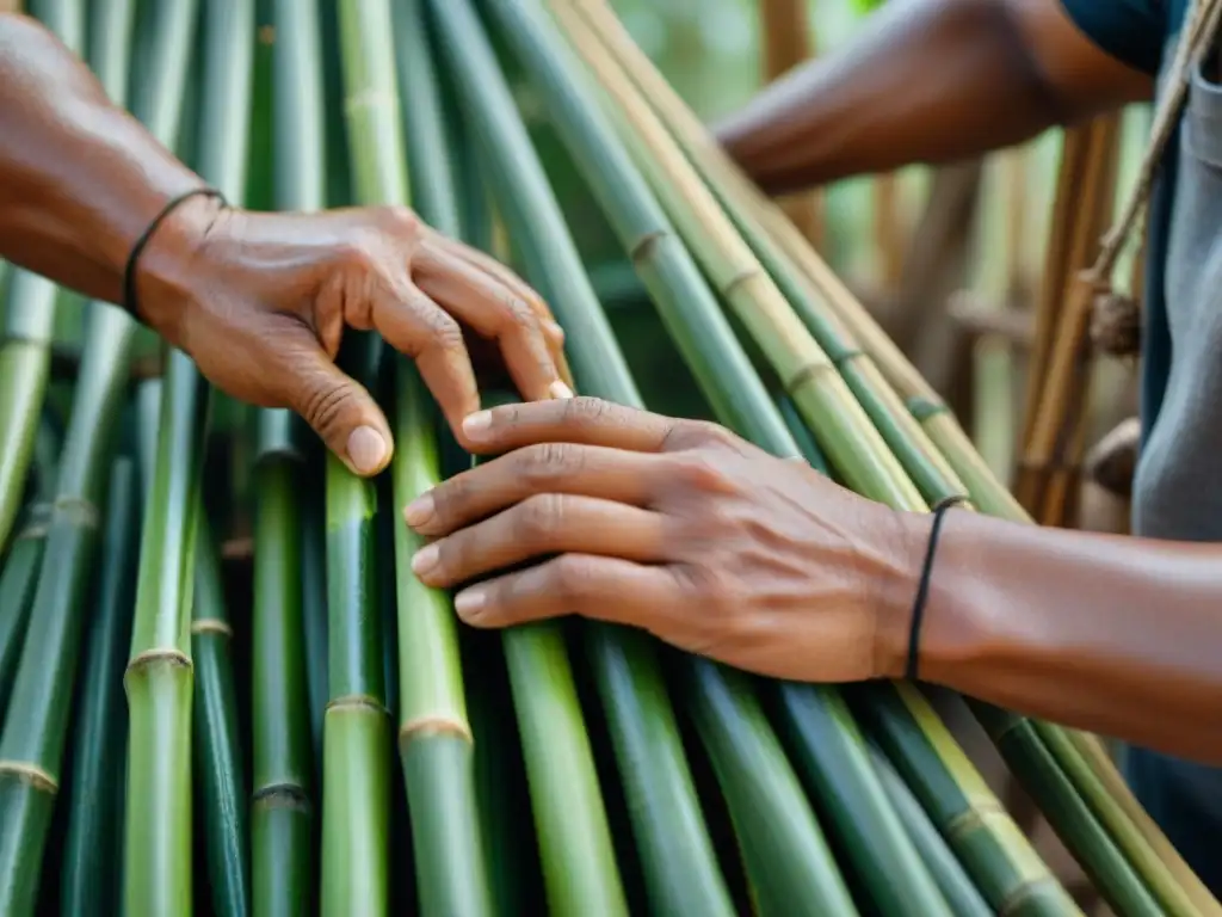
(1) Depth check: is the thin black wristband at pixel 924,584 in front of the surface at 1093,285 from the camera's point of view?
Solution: yes
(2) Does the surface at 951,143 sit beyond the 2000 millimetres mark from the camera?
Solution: no
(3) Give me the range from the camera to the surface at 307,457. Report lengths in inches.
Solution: approx. 29.1 inches
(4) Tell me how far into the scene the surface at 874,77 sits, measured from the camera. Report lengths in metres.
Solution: approx. 0.920 metres
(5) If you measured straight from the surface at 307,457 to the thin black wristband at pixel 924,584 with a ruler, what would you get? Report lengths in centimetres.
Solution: approx. 25.4 centimetres
